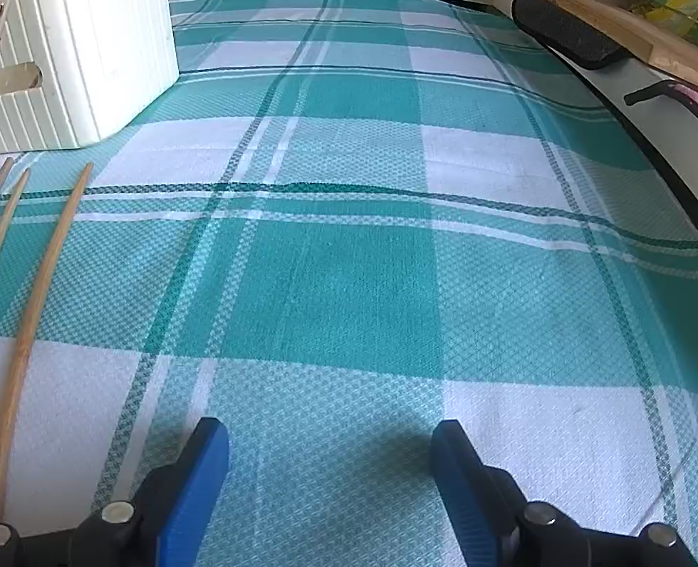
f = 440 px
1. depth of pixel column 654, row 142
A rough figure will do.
24 cm
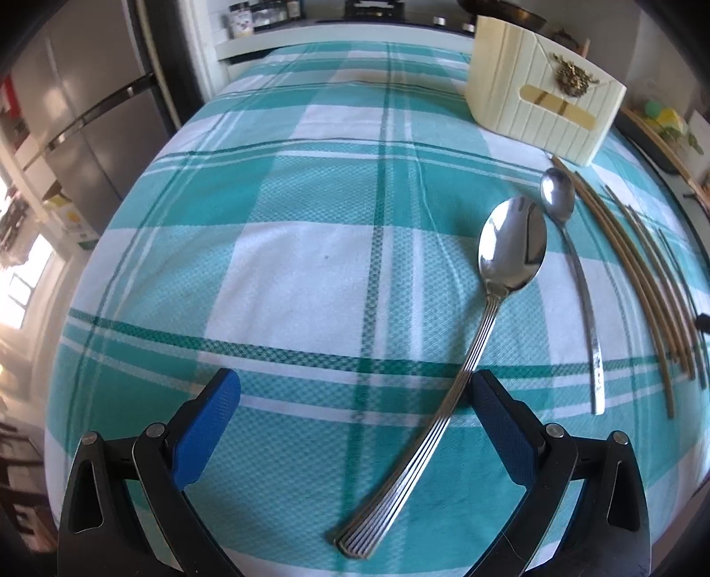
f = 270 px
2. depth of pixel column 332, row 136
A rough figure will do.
20 cm
